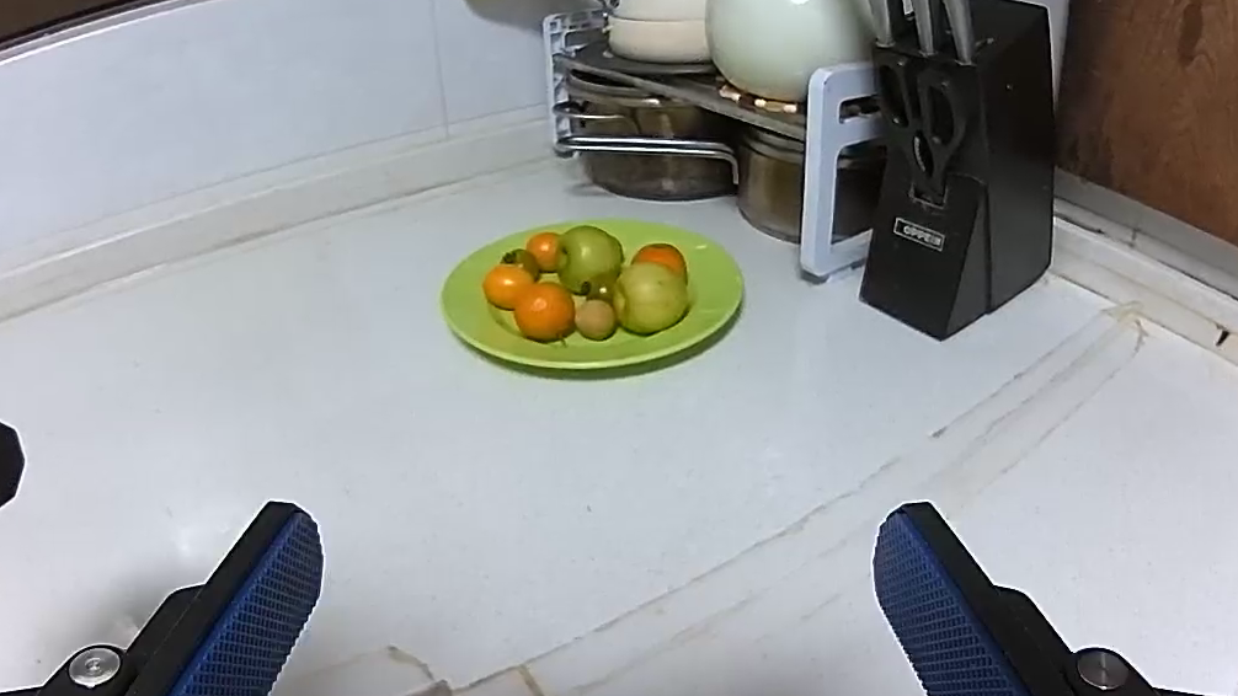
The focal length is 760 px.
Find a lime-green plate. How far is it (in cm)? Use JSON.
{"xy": [474, 319], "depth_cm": 53.3}
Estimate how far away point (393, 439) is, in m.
0.44
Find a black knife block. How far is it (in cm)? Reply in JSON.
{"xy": [959, 241], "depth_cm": 47.2}
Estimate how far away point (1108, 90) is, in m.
0.47
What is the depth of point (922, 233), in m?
0.49
